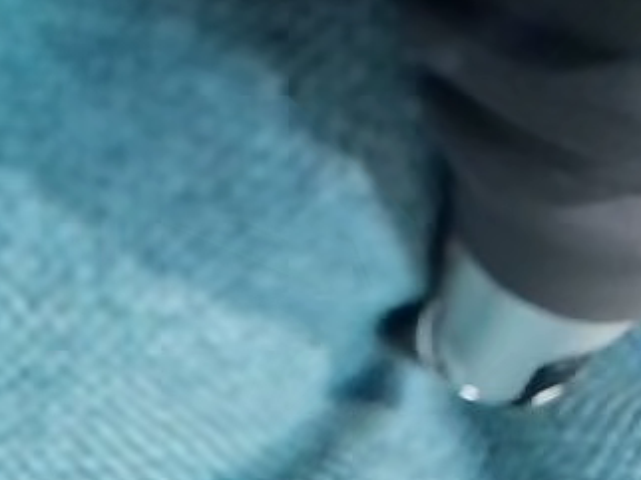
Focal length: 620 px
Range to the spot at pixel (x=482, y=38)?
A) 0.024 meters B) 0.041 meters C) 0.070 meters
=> C
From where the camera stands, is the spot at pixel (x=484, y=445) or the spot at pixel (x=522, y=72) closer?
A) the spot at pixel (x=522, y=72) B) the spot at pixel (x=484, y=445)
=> A
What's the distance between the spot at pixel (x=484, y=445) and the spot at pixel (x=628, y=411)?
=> 0.021 meters.
